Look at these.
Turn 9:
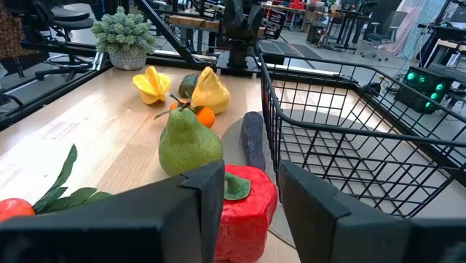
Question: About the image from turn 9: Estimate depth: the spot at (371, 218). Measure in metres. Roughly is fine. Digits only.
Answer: 0.06

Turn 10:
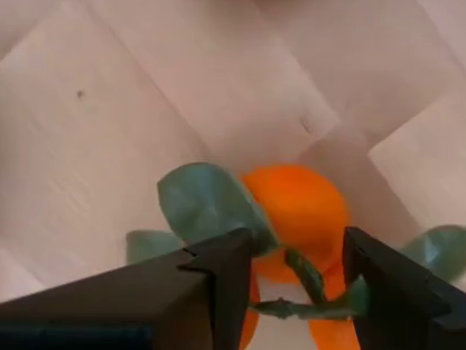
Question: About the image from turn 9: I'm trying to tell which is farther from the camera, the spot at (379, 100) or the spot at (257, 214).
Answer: spot at (379, 100)

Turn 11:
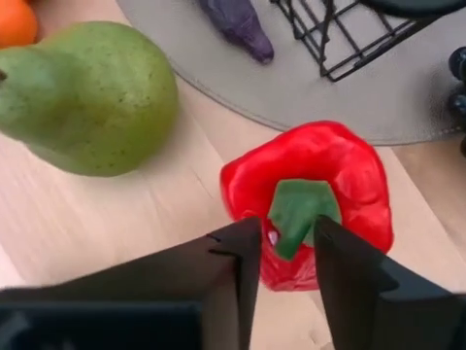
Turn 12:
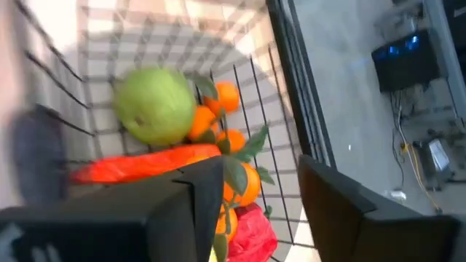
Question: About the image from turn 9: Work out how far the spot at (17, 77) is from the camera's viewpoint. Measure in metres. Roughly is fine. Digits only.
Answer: 0.52

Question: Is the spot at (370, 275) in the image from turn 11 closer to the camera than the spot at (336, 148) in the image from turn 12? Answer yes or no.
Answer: yes

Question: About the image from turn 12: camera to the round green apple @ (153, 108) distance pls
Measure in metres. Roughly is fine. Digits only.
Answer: 0.20

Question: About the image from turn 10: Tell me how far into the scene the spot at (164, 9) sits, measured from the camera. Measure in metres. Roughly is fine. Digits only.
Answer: 0.14

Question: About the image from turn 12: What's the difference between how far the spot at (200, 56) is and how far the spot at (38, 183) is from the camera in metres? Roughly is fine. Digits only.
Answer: 0.13

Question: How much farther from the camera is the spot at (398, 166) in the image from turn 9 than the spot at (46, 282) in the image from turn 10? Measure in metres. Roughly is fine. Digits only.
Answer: 0.24

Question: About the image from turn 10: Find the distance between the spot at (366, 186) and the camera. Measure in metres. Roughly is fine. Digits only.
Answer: 0.14

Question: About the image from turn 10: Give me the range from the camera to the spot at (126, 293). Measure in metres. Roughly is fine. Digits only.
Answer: 0.05

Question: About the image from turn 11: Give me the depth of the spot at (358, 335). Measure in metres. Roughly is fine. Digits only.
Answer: 0.07

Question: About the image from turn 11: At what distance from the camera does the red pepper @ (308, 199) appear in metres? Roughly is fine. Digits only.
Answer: 0.11

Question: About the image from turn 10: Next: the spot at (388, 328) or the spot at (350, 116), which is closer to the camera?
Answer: spot at (388, 328)

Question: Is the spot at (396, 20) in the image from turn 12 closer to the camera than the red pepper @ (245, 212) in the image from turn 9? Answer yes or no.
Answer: no

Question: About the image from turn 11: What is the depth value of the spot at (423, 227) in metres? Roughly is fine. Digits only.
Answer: 0.19

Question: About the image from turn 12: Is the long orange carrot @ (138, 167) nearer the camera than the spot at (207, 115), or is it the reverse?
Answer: long orange carrot @ (138, 167)

